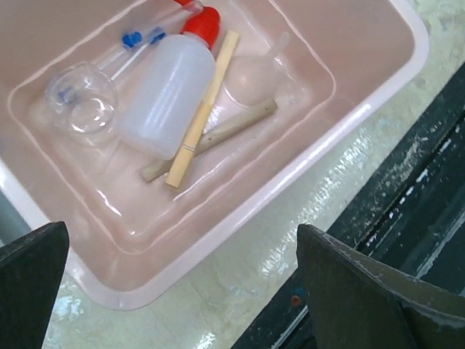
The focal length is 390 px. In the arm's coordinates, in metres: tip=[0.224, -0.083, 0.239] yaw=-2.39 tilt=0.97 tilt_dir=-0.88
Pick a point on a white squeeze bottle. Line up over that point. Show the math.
White squeeze bottle: at (156, 117)
Going straight down, the gripper lands at: (168, 223)
Gap right in the image ~ -0.012 m
Gap up in the image ~ 0.091 m
Image right, in the arm's axes = (cos(yaw), sin(yaw)) = (cos(-2.39), sin(-2.39)) = (-0.731, -0.683)
Image up, in the arm's axes = (-sin(yaw), cos(yaw)) = (0.683, -0.731)
Move = gap right * image right + gap up * image up = -0.012 * (-0.731, -0.683) + 0.091 * (0.683, -0.731) = (0.071, -0.058) m
Goal = tip + move = (0.224, -0.083) + (0.071, -0.058) = (0.295, -0.141) m
Length of the move = sqrt(0.071**2 + (-0.058)**2) = 0.092 m
Lined up already (within 0.02 m)? 0.092 >= 0.02, so no
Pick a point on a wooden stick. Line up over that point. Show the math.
Wooden stick: at (185, 154)
Going straight down, the gripper lands at: (168, 223)
Gap right in the image ~ 0.014 m
Gap up in the image ~ 0.062 m
Image right, in the arm's axes = (cos(yaw), sin(yaw)) = (cos(-2.39), sin(-2.39)) = (-0.731, -0.683)
Image up, in the arm's axes = (-sin(yaw), cos(yaw)) = (0.683, -0.731)
Move = gap right * image right + gap up * image up = 0.014 * (-0.731, -0.683) + 0.062 * (0.683, -0.731) = (0.032, -0.055) m
Goal = tip + move = (0.224, -0.083) + (0.032, -0.055) = (0.256, -0.138) m
Length of the move = sqrt(0.032**2 + (-0.055)**2) = 0.064 m
Lined up already (within 0.02 m)? 0.064 >= 0.02, so no
